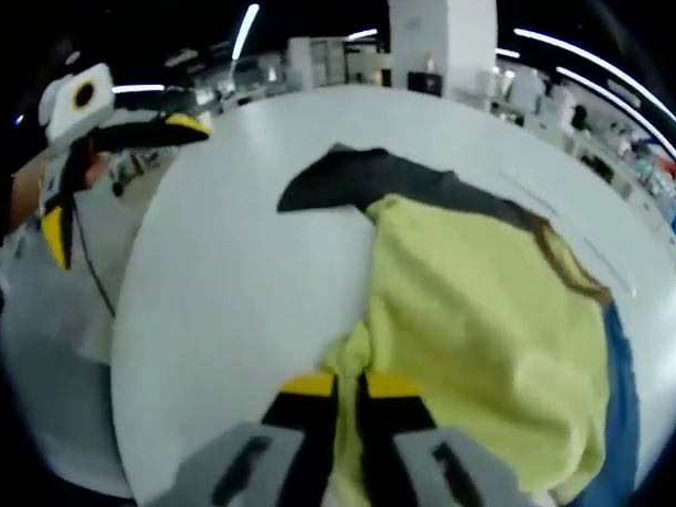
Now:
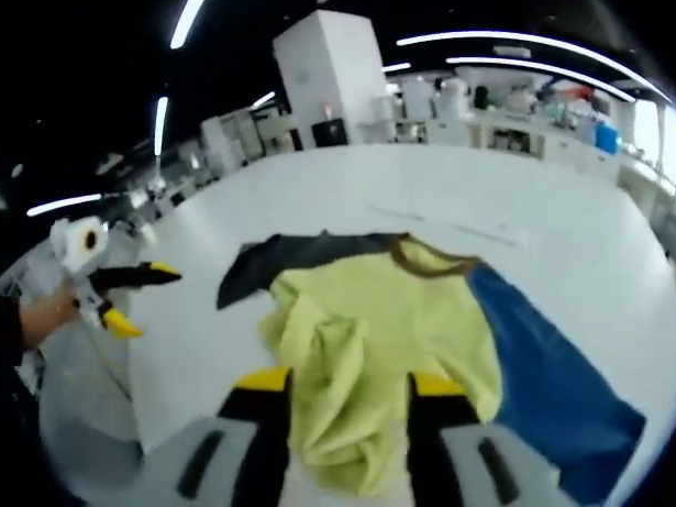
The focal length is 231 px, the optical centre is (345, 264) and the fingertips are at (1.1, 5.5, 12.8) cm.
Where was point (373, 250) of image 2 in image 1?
[513, 222]
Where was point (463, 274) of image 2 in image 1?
[598, 303]
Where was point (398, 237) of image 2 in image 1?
[539, 220]
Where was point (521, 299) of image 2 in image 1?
[630, 358]
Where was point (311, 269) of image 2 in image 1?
[434, 209]
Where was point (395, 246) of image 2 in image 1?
[538, 231]
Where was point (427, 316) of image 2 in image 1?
[568, 337]
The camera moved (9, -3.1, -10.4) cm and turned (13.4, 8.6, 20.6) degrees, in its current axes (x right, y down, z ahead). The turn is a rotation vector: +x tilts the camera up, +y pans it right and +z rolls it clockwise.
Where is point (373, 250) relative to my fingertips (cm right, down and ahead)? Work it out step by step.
Same point in image 1: (513, 222)
Lens distortion: too large to triangulate
Depth by eye ≈ 34.1 cm
Right of the camera = (x - centre x) × depth / focal length = (373 - 345) × 34.1 / 231 = 4.1 cm
Down from the camera = (y - centre y) × depth / focal length = (250 - 264) × 34.1 / 231 = -2.1 cm
From the fingertips = (right, down, depth) - fingertips = (4.1, -2.1, 34.1) - (1.1, 5.5, 12.8) = (3.0, -7.6, 21.3) cm
Between the fingers? no
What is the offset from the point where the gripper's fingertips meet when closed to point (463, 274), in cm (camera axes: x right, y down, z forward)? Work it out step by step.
Same point in image 1: (598, 303)
Lens distortion: too large to triangulate
Depth by eye ≈ 25.8 cm
Right of the camera ≈ 14.6 cm
Down from the camera ≈ 1.2 cm
From the fingertips = (right, down, depth) - fingertips = (14.6, 1.2, 25.8) - (1.1, 5.5, 12.8) = (13.5, -4.3, 13.0) cm
Between the fingers? no
